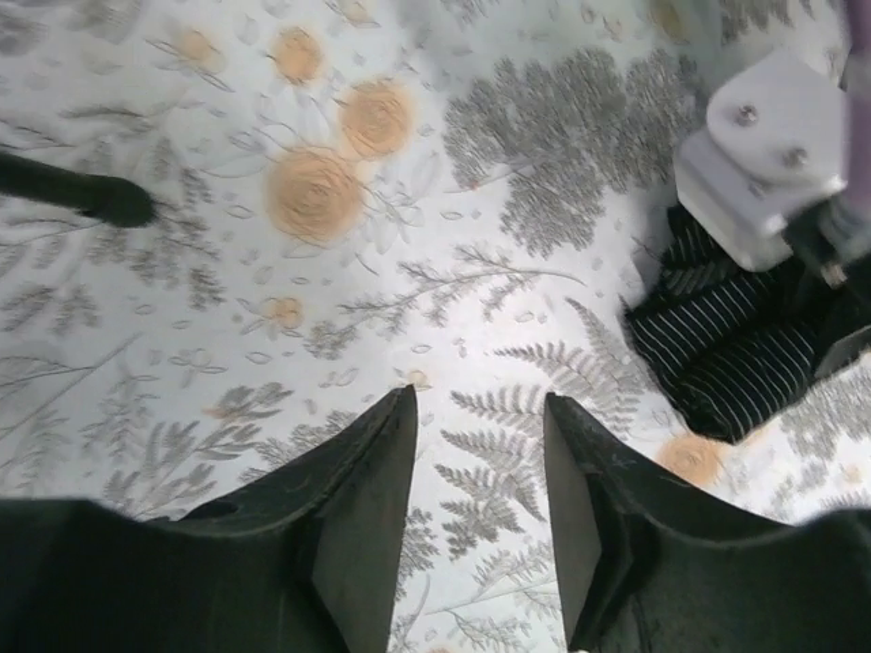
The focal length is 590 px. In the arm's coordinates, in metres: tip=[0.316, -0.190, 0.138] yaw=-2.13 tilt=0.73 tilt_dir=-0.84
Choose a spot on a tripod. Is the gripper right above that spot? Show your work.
Tripod: at (29, 177)
Where the gripper would land: (412, 326)
Offset right in the picture ~ -0.125 m
Offset up in the picture ~ 0.061 m
Picture right, in the arm's axes = (cos(yaw), sin(yaw)) = (cos(-2.13), sin(-2.13)) = (-0.531, -0.848)
Picture up, in the arm's axes = (-sin(yaw), cos(yaw)) = (0.848, -0.531)
Move = offset right * picture right + offset up * picture up = -0.125 * (-0.531, -0.848) + 0.061 * (0.848, -0.531) = (0.118, 0.074) m
Goal = tip + move = (0.316, -0.190) + (0.118, 0.074) = (0.434, -0.116) m
Distance to move = sqrt(0.118**2 + 0.074**2) = 0.139 m
Lined up (within 0.02 m)? 0.139 >= 0.02, so no
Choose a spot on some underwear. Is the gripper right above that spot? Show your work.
Underwear: at (736, 361)
Where the gripper would land: (412, 326)
Offset right in the picture ~ 0.152 m
Offset up in the picture ~ -0.017 m
Picture right, in the arm's axes = (cos(yaw), sin(yaw)) = (cos(-2.13), sin(-2.13)) = (-0.531, -0.848)
Picture up, in the arm's axes = (-sin(yaw), cos(yaw)) = (0.848, -0.531)
Move = offset right * picture right + offset up * picture up = 0.152 * (-0.531, -0.848) + (-0.017) * (0.848, -0.531) = (-0.095, -0.120) m
Goal = tip + move = (0.316, -0.190) + (-0.095, -0.120) = (0.221, -0.310) m
Distance to move = sqrt((-0.095)**2 + (-0.120)**2) = 0.153 m
Lined up (within 0.02 m)? 0.153 >= 0.02, so no
